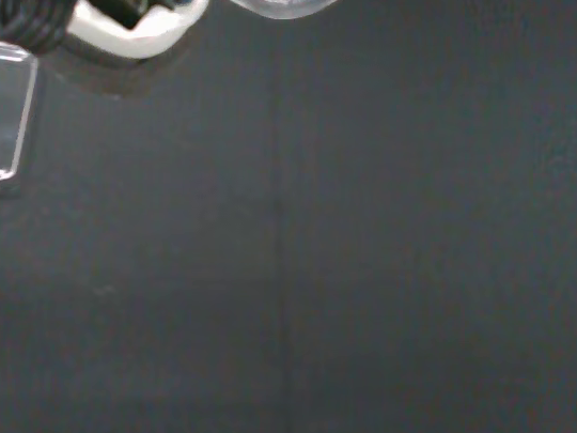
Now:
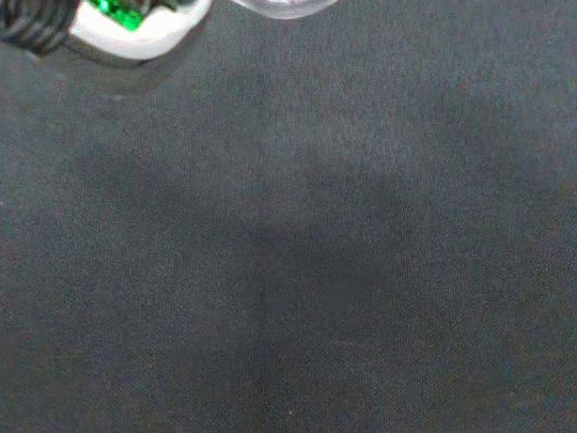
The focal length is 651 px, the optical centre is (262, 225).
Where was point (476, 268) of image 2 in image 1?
[378, 233]
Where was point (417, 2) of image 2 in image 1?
[350, 109]
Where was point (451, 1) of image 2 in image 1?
[367, 108]
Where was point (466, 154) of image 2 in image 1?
[374, 182]
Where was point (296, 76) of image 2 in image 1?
[291, 143]
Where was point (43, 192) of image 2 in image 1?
[179, 194]
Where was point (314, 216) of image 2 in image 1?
[302, 207]
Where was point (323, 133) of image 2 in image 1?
[305, 170]
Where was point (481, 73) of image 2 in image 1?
[381, 144]
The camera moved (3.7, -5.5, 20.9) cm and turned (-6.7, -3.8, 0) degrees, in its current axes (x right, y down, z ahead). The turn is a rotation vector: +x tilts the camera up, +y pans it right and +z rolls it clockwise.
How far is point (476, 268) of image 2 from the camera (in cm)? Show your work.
Match in image 1: (378, 233)
Lens distortion: small
Without the rotation = (378, 233) rotated by (6.7, 3.8, 0) degrees = (424, 156)
Shift in y = 156 - 268 = -112 px
Pixels from centre = 156 - 225 = -69 px
Depth = (focal length · move down - pixels from centre · move ahead) / shift = (651 · (-5.5) - (-69) · 20.9) / (-112) = (-3580.5 - (-1442.1)) / (-112) = -2138.4 / (-112) = 19.1 cm
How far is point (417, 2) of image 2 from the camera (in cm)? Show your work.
Match in image 1: (350, 109)
Lens distortion: small
Without the rotation = (350, 109) rotated by (6.7, 3.8, 0) degrees = (398, 27)
Shift in y = 27 - 2 = 25 px
Pixels from centre = 27 - 225 = -198 px
Depth = (focal length · move down - pixels from centre · move ahead) / shift = (651 · (-5.5) - (-198) · 20.9) / 25 = (-3580.5 - (-4138.2)) / 25 = 557.7 / 25 = 22.3 cm
